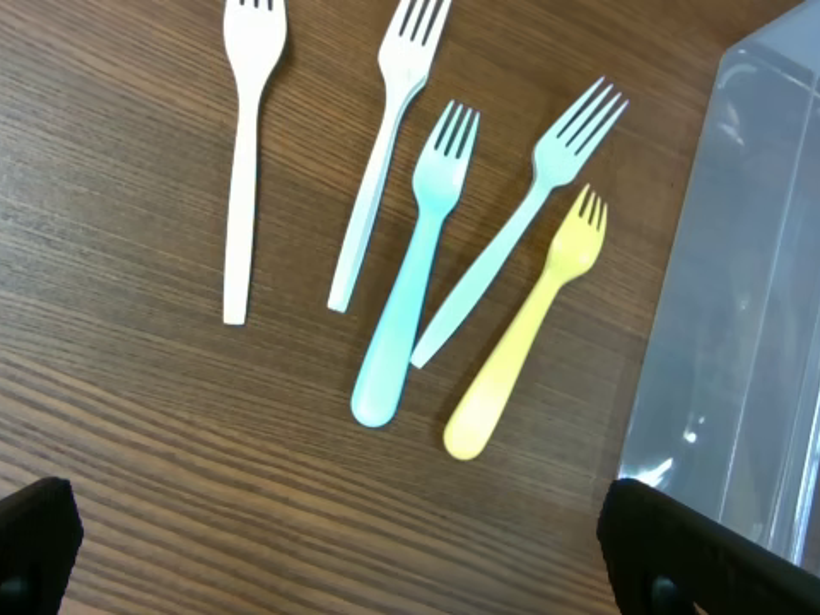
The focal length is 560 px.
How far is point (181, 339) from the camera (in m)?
0.24
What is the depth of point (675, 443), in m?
0.30
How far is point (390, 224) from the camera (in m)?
0.27
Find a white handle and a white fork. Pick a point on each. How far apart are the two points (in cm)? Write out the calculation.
White handle: at (364, 214), depth ≈ 26.2 cm
White fork: at (253, 41), depth ≈ 24.6 cm
Gap in the image plane ≈ 9.0 cm
Depth gap = 26.2 - 24.6 = 1.6 cm
Total distance = √(gap in the image plane² + depth gap²) = √(9.0² + 1.6²) = 9.1 cm
